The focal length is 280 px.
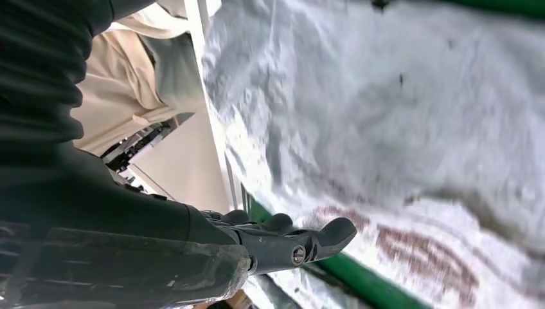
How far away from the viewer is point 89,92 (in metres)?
0.775

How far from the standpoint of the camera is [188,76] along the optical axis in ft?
2.821

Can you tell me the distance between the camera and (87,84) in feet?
2.466
